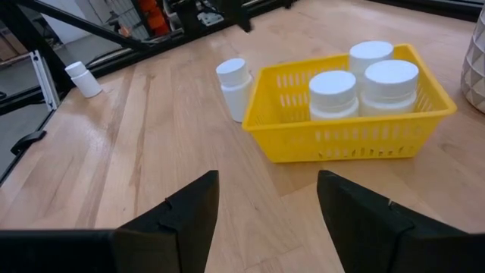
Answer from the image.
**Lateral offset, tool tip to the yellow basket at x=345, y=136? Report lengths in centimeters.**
Right by 7.2 centimeters

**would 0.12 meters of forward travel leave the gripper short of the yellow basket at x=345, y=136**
No

